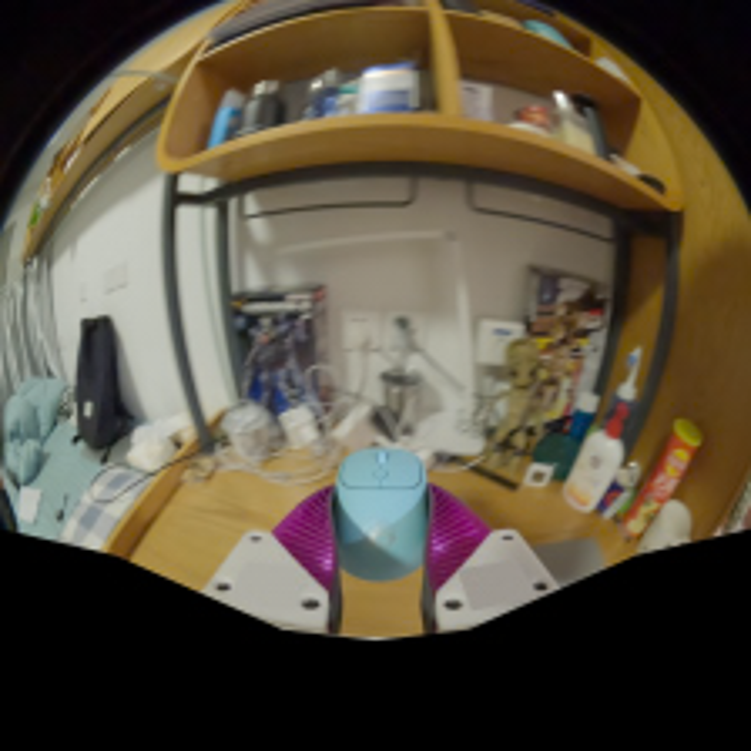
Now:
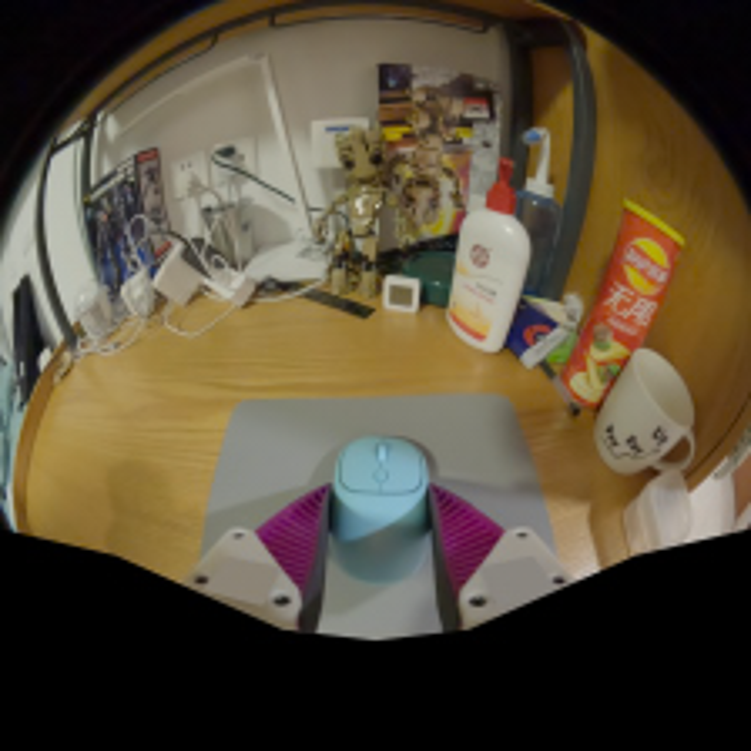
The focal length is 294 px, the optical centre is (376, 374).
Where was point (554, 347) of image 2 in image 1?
[622, 504]
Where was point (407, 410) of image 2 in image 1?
[549, 551]
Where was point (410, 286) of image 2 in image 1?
[546, 471]
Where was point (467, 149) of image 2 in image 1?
[583, 354]
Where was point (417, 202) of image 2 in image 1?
[544, 396]
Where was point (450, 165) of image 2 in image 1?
[571, 368]
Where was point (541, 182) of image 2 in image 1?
[629, 387]
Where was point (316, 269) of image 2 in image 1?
[475, 446]
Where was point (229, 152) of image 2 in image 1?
[404, 322]
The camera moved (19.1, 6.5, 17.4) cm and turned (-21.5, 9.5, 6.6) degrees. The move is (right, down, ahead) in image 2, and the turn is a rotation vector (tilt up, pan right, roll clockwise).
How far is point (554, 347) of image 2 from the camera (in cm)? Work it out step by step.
Same point in image 1: (622, 504)
Lens distortion: too large to triangulate
Depth ≈ 28.1 cm
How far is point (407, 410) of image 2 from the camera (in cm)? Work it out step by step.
Same point in image 1: (549, 551)
Lens distortion: too large to triangulate
Depth ≈ 25.3 cm
